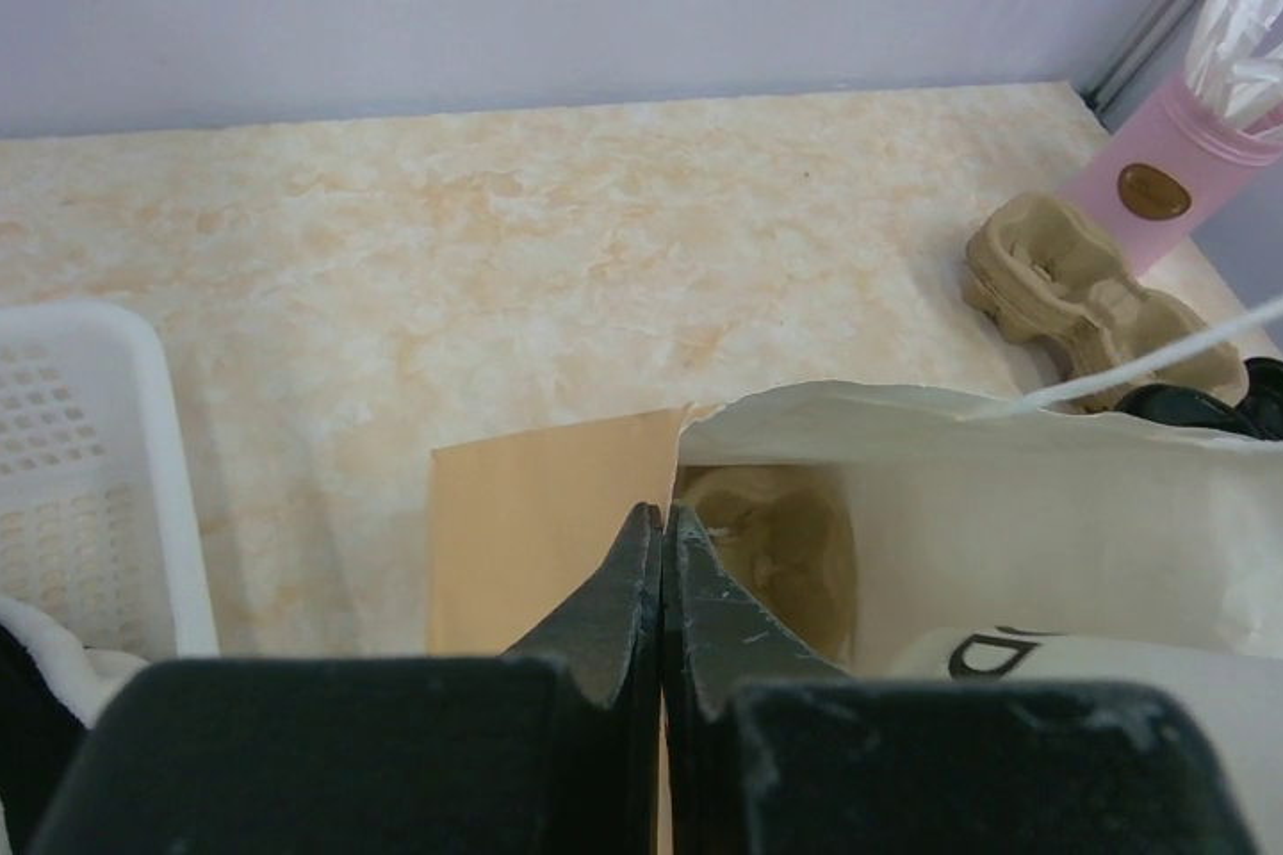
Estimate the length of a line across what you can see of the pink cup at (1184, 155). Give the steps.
Physical span ≈ 10.0 cm
Edges: (1140, 106), (1225, 200)
Apparent span = √((1225 − 1140)² + (200 − 106)²) = 127 px
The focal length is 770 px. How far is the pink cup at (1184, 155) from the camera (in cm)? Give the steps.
Depth = focal length × physical span ÷ apparent span = 770 × 10.0 ÷ 127 = 60.6 cm
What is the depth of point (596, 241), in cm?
57.6
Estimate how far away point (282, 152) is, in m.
0.552
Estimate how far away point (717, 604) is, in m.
0.095
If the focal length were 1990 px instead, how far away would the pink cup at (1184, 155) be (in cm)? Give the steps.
Depth = focal length × physical span ÷ apparent span = 1990 × 10.0 ÷ 127 = 156.7 cm
